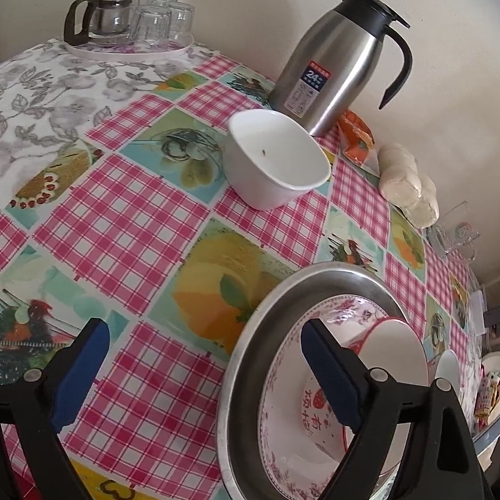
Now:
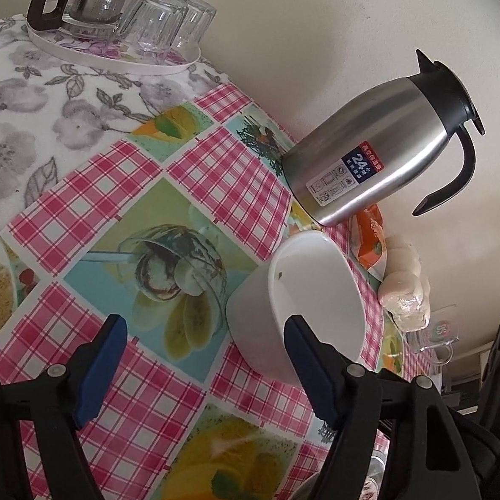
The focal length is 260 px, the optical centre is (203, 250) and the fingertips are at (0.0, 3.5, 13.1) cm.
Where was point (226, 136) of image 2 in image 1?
[218, 86]
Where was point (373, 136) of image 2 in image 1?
[321, 57]
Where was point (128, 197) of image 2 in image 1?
[154, 117]
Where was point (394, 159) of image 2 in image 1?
[344, 68]
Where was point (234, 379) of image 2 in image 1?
[232, 207]
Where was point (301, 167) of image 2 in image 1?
[280, 96]
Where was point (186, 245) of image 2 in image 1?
[193, 137]
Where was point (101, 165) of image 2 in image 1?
[136, 106]
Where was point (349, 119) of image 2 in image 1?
[301, 51]
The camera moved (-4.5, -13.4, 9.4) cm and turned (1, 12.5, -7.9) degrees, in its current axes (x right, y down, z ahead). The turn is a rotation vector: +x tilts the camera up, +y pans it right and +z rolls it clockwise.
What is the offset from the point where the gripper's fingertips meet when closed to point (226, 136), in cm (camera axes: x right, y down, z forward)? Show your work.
In image 1: (218, 86)
Lens distortion: too large to triangulate
Depth ≈ 28.2 cm
Right of the camera ≈ 2.7 cm
Down from the camera ≈ -13.2 cm
Offset = (right, down, depth) - fingertips = (2.7, -13.2, 28.2) - (0.0, 3.5, 13.1) = (2.7, -16.7, 15.1) cm
Between the fingers? no
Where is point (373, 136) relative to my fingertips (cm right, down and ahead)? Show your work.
In image 1: (321, 57)
Lens distortion: too large to triangulate
Depth ≈ 21.4 cm
Right of the camera ≈ 18.2 cm
Down from the camera ≈ -12.1 cm
Offset = (right, down, depth) - fingertips = (18.2, -12.1, 21.4) - (0.0, 3.5, 13.1) = (18.2, -15.6, 8.3) cm
Between the fingers? no
